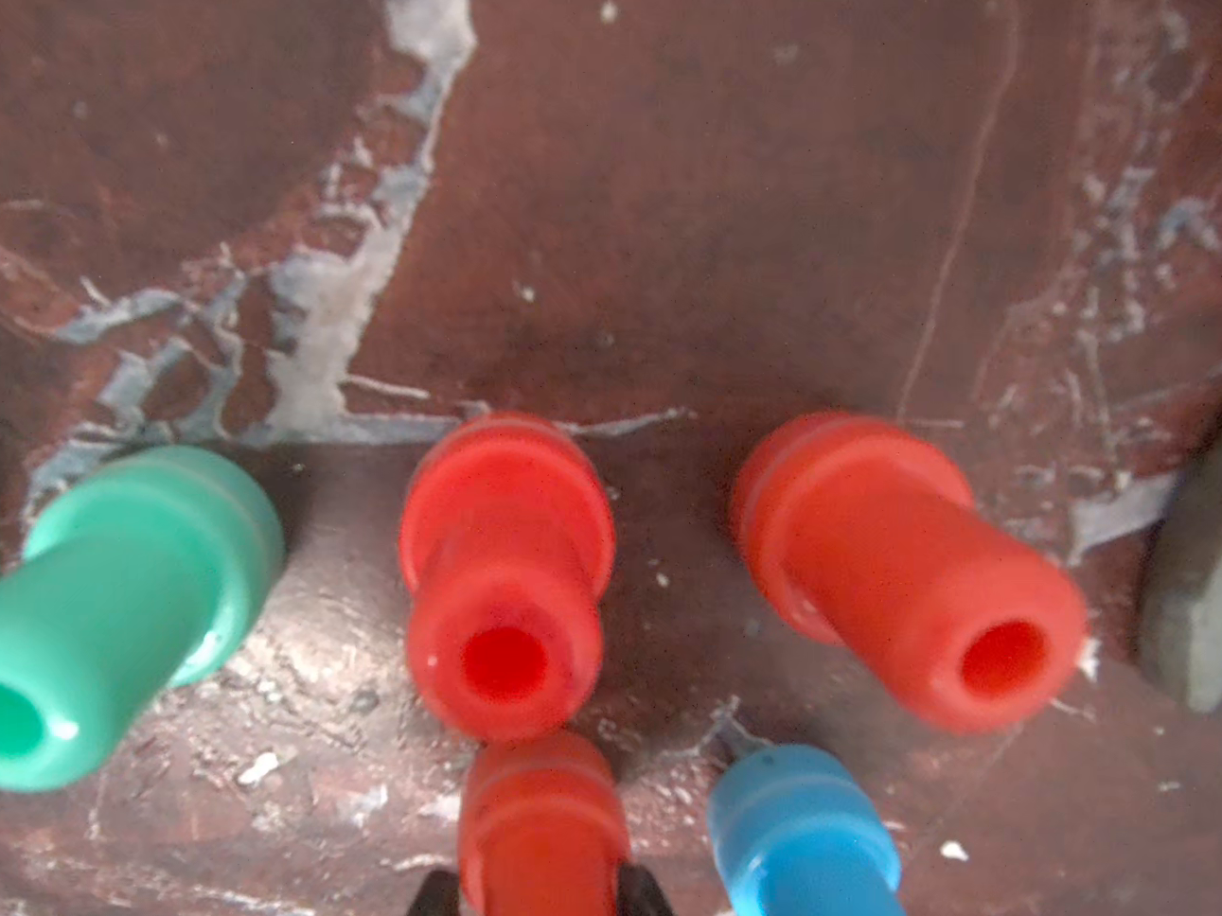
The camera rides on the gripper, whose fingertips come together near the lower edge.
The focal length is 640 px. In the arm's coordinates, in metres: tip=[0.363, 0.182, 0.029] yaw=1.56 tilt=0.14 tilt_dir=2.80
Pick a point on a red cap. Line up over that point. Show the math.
Red cap: pixel (887, 572)
Going straight down, the gripper lands at: (539, 901)
Offset right in the image ~ 0.033 m
Offset up in the image ~ 0.055 m
Image right, in the arm's axes = (cos(yaw), sin(yaw)) = (cos(1.56), sin(1.56)) = (0.011, 1.000)
Image up, in the arm's axes = (-sin(yaw), cos(yaw)) = (-1.000, 0.011)
Move = offset right * image right + offset up * image up = 0.033 * (0.011, 1.000) + 0.055 * (-1.000, 0.011) = (-0.055, 0.034) m
New position = tip + move = (0.363, 0.182) + (-0.055, 0.034) = (0.308, 0.216) m
Length of the move = sqrt((-0.055)**2 + 0.034**2) = 0.065 m
Lined up before moving (within 0.02 m)? 0.065 >= 0.02, so no
